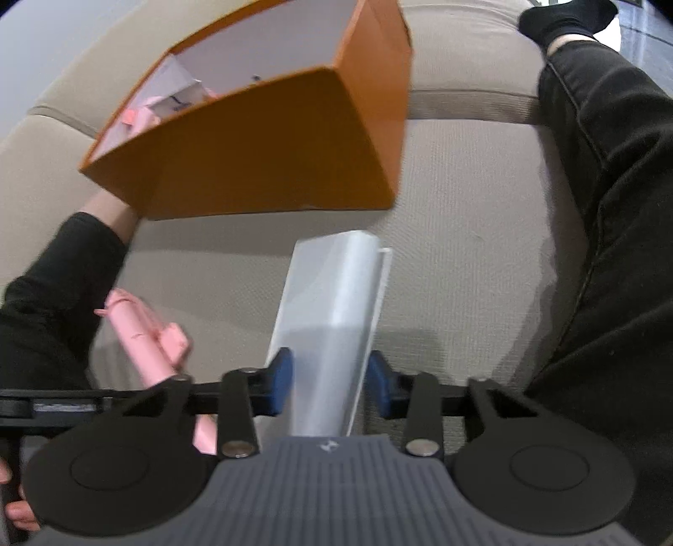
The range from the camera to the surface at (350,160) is 15.0 cm.
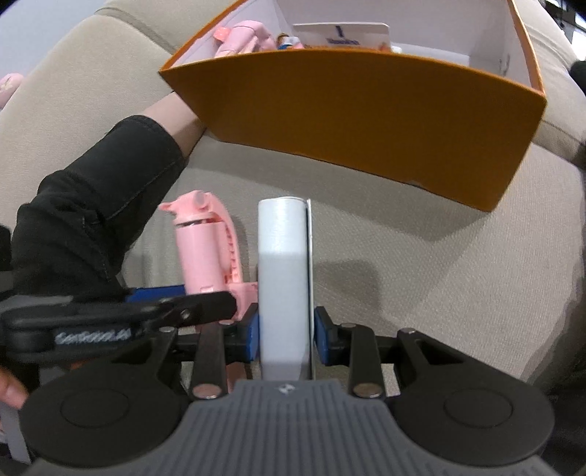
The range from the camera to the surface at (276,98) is 16.8 cm.
